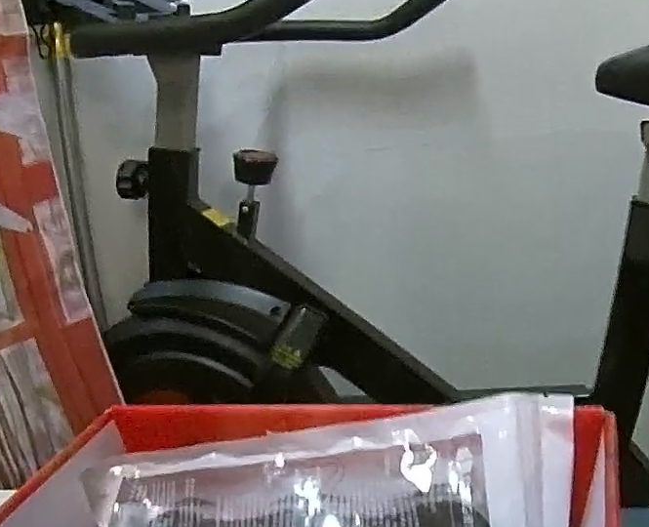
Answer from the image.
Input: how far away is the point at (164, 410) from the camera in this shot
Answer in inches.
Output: 16.9
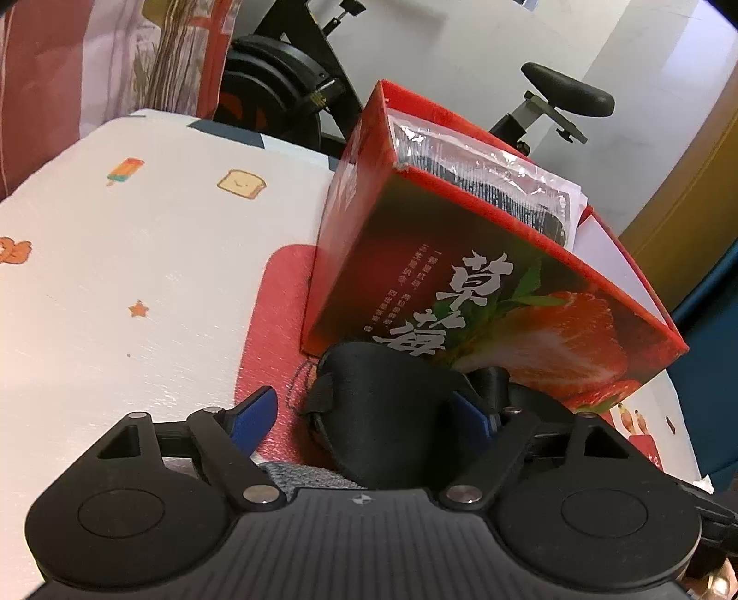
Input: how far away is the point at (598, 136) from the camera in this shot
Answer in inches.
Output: 27.1
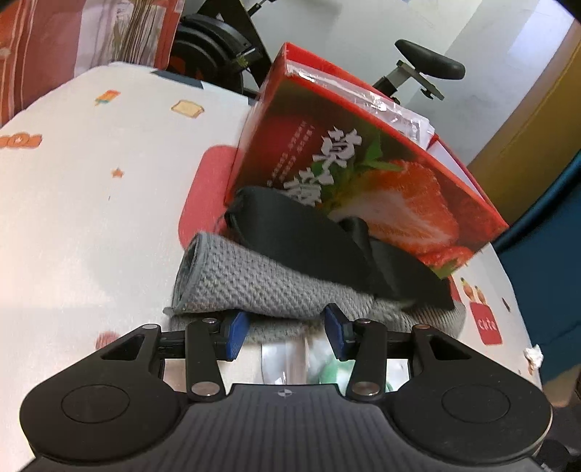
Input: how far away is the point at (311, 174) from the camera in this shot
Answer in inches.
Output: 8.2
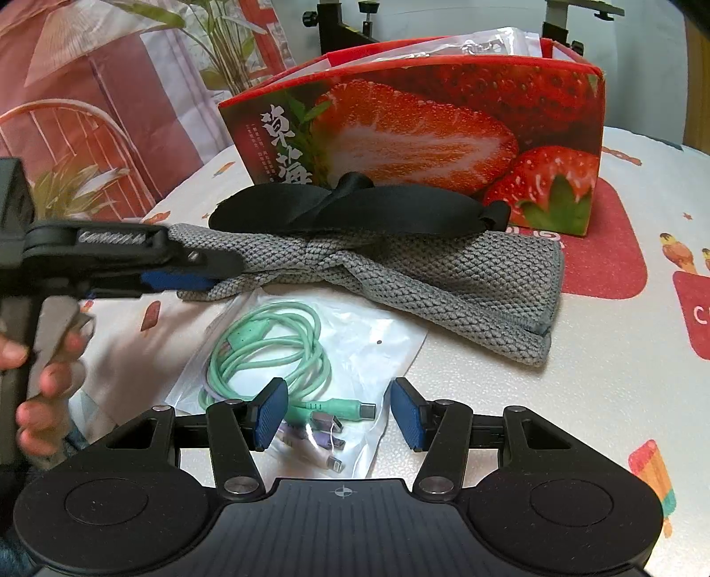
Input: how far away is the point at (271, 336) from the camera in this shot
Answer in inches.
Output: 8.2
